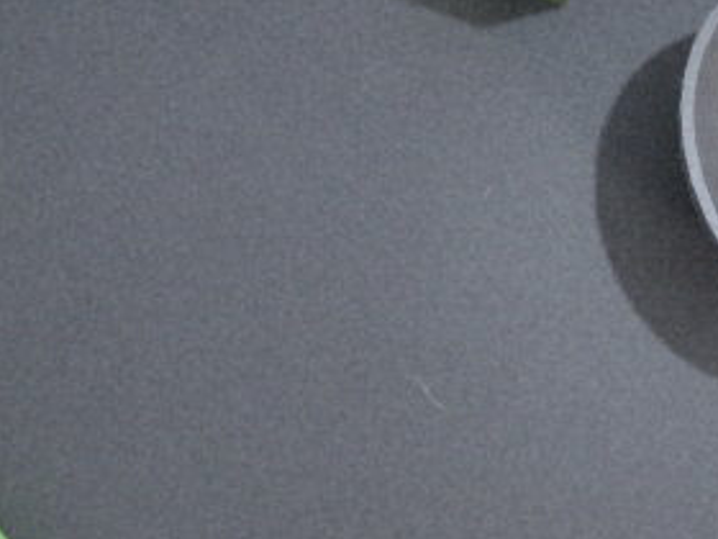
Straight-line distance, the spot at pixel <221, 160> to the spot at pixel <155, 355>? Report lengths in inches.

2.1 inches.

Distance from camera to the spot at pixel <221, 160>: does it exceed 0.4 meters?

No.

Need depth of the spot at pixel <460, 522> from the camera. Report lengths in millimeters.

197 millimeters.

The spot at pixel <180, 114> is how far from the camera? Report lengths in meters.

0.218 meters.

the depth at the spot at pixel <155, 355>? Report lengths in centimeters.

20.8 centimeters.

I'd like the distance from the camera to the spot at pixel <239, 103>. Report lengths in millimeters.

217 millimeters.

